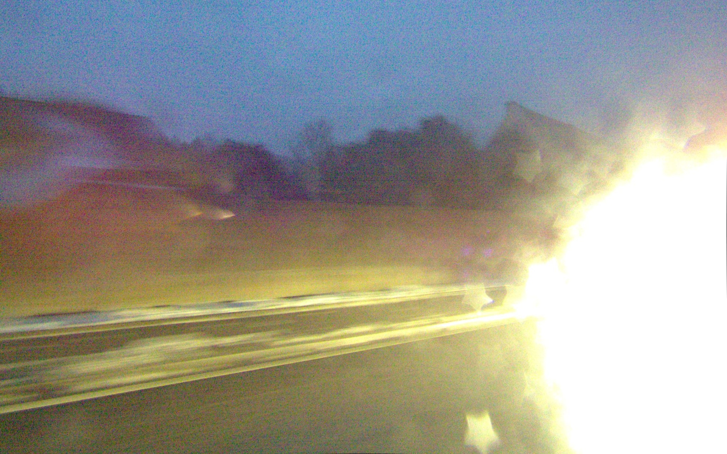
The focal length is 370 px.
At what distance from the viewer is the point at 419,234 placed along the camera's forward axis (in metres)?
8.32

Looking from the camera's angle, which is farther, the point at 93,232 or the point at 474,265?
the point at 474,265

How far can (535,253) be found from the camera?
10936 mm

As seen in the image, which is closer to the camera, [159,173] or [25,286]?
[25,286]

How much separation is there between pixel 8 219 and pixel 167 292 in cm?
214

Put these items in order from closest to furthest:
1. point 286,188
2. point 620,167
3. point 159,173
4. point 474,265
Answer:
point 159,173 → point 474,265 → point 286,188 → point 620,167

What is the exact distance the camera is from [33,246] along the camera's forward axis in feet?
16.5

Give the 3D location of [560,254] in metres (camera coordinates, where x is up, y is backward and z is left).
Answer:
(-0.74, -11.76, -6.12)

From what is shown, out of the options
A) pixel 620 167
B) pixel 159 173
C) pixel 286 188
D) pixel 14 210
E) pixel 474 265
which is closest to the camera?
pixel 14 210

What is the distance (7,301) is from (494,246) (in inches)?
374

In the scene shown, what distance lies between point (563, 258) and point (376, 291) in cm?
747

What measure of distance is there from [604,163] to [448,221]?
22491mm

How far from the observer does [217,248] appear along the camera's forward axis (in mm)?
6206

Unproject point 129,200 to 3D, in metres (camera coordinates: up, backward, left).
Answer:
(0.42, -5.53, 3.51)

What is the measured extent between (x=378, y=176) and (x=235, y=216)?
14.7m

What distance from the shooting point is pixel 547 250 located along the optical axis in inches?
444

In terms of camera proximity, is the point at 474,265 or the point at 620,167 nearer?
the point at 474,265

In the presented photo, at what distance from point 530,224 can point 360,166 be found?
42.5 ft

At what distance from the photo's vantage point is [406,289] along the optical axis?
25.5 feet

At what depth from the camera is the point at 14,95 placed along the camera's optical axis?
4.78 m

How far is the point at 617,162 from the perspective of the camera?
29.4 metres

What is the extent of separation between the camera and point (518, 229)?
10.4m

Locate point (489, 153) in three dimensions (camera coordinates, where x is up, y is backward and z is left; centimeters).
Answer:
(344, -1743, -574)
